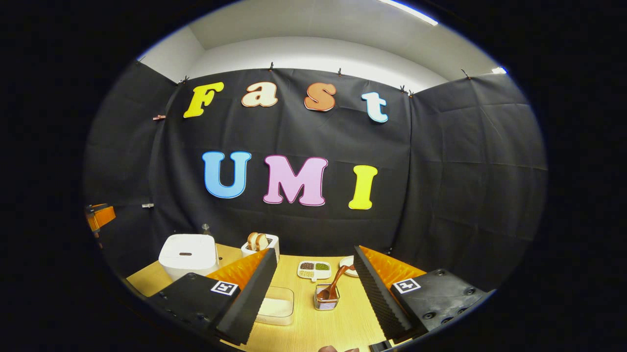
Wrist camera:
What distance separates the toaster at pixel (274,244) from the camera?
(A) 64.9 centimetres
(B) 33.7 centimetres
A
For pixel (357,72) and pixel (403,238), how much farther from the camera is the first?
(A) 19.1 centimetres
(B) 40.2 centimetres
A
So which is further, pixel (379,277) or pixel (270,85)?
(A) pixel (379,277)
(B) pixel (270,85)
B
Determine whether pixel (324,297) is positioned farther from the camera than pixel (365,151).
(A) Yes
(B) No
B
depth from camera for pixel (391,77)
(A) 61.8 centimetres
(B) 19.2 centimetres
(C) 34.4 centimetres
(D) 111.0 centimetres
D
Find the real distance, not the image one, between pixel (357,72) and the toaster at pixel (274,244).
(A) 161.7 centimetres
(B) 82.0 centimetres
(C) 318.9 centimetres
A
